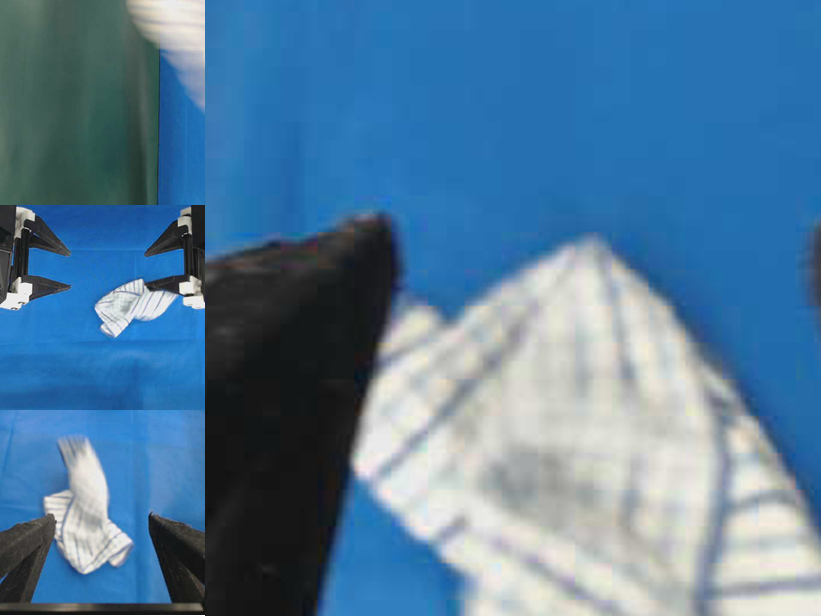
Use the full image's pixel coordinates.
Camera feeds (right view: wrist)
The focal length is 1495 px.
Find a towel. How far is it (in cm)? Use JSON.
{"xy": [592, 506], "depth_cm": 45.7}
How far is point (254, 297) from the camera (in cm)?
12.0
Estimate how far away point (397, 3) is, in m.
0.530
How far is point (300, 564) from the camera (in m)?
0.124
